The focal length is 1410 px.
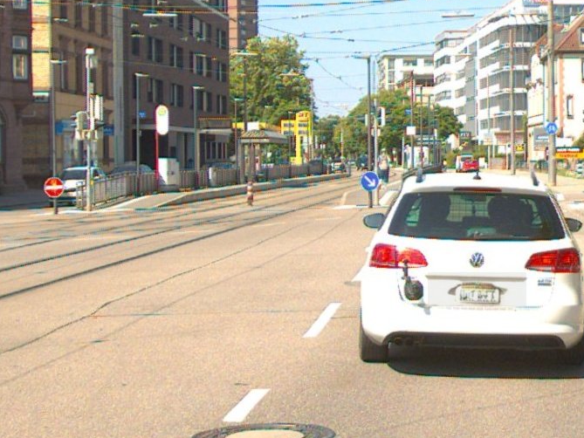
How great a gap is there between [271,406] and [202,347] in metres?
3.24

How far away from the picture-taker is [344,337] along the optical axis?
1278cm

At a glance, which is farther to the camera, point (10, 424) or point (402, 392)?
point (402, 392)

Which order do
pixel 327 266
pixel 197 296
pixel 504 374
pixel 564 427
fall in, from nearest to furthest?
pixel 564 427, pixel 504 374, pixel 197 296, pixel 327 266

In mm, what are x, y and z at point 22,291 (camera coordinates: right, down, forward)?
(-3422, 882, 18914)

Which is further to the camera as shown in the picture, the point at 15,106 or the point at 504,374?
the point at 15,106

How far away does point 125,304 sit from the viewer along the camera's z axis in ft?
54.1

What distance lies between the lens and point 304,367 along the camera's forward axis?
35.3 ft

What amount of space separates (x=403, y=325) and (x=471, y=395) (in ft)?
2.32

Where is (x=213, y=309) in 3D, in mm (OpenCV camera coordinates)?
(-833, 927, 15631)

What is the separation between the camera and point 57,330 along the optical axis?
46.8ft

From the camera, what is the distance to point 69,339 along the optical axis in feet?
44.4

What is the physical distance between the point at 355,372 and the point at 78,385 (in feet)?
6.50

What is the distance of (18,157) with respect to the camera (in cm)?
7494

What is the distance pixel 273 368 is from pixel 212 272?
1013 cm

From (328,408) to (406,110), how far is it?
155 ft

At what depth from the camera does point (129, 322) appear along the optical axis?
1476 centimetres

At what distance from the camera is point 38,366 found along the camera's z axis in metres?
11.6

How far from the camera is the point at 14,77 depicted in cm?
7414

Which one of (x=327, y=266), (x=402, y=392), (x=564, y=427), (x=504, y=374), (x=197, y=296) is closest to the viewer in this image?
(x=564, y=427)

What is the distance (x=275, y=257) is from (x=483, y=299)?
13.8 m

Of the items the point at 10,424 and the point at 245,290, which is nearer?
the point at 10,424

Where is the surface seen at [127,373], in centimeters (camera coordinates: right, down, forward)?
(-120, 110, 1086)
